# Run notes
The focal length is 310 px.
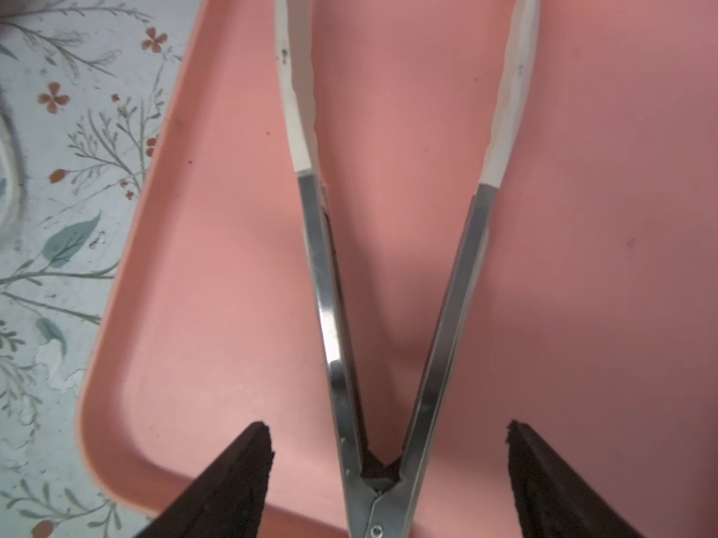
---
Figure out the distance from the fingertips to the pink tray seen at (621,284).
11.5 cm

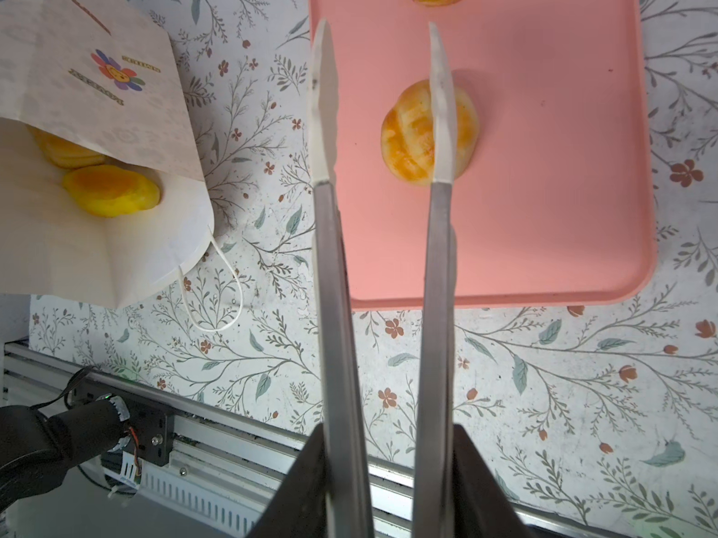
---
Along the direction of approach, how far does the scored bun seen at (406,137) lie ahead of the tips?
19.6 cm

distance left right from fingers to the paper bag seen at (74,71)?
27.3 cm left

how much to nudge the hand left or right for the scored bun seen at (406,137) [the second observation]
1.5 cm right

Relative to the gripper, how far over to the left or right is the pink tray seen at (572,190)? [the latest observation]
14.5 cm right

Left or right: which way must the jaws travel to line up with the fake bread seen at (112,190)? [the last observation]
left

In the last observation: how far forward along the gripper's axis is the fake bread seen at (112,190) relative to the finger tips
29.3 cm

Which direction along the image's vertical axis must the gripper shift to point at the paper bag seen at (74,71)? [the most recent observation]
up

